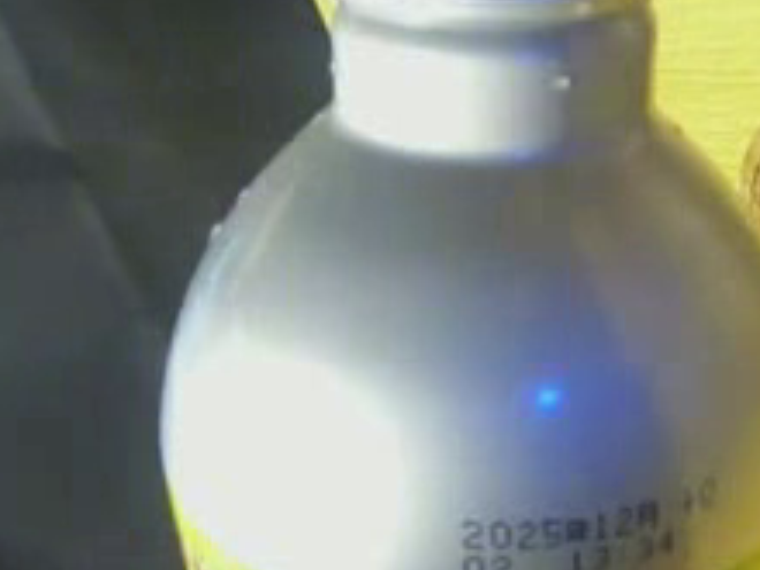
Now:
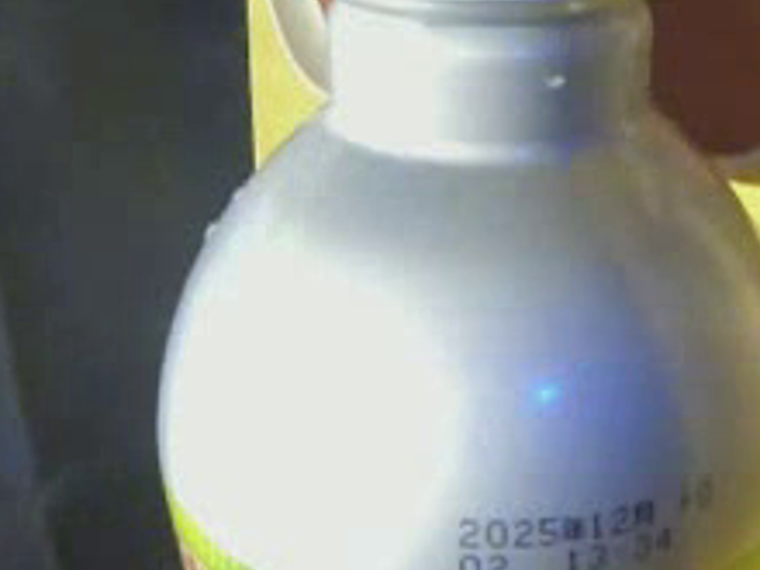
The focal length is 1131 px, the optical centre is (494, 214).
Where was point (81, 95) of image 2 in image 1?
[195, 145]
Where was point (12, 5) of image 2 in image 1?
[91, 80]
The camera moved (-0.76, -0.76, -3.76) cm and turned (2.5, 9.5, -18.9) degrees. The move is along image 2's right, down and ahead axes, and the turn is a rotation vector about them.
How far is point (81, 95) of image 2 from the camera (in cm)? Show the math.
In image 1: (195, 145)
Lens distortion: too large to triangulate
Depth by eye ≈ 66.6 cm
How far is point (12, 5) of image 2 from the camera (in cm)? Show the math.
In image 1: (91, 80)
Lens distortion: too large to triangulate
Depth by eye ≈ 63.6 cm
